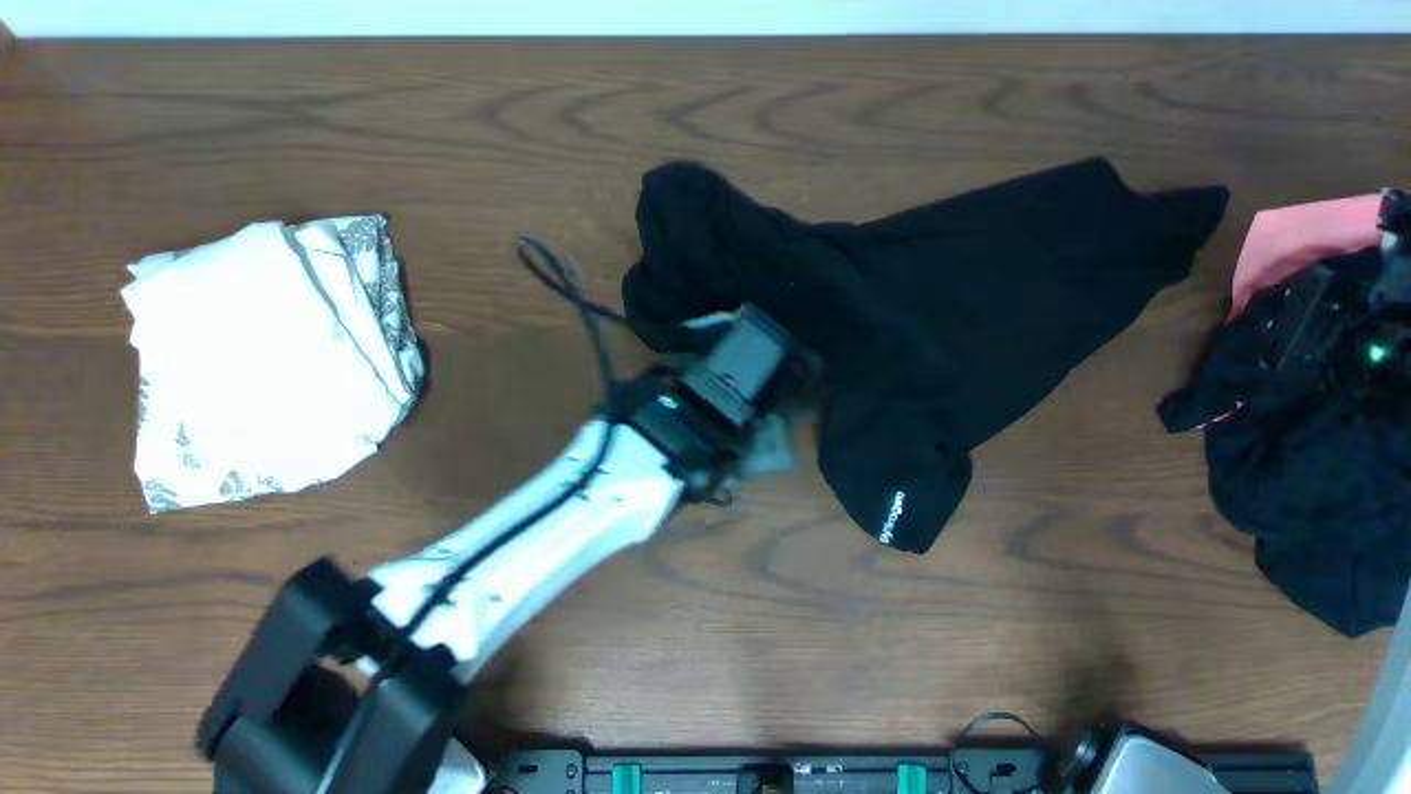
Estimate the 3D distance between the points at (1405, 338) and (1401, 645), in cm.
19.0
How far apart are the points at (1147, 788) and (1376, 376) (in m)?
0.280
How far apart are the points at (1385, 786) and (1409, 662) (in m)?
0.057
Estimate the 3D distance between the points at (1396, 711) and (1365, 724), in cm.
2.1
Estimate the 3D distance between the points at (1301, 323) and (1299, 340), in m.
0.011
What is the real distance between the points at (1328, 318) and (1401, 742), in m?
0.273
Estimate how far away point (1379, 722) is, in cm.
42.4
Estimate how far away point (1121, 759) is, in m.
0.669
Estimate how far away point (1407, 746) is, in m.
0.398
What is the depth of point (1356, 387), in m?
0.563
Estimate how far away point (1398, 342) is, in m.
0.545
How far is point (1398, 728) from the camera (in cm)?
40.8
